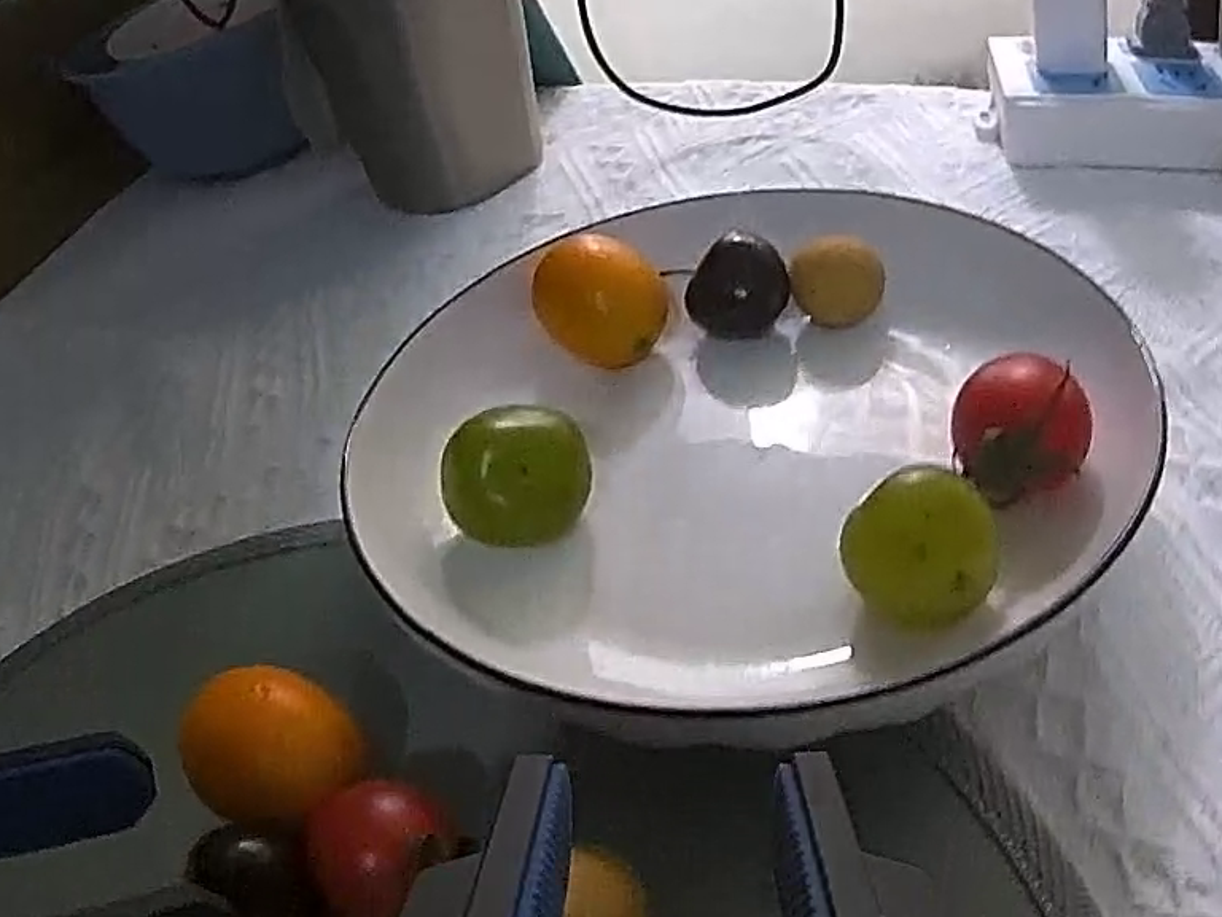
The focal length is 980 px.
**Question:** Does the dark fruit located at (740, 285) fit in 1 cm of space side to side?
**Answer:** no

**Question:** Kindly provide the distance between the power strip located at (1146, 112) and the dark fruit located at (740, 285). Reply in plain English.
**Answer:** Roughly 17.4 cm in a straight line.

